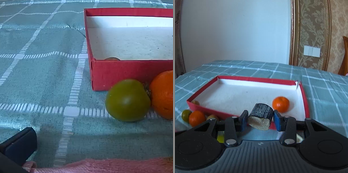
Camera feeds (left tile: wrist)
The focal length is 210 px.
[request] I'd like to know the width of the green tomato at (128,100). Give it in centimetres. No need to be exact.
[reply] 3 centimetres
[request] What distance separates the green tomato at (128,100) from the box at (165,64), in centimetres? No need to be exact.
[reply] 6 centimetres
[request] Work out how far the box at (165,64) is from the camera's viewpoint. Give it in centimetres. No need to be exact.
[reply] 19 centimetres
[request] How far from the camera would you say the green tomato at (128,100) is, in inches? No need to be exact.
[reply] 6 inches
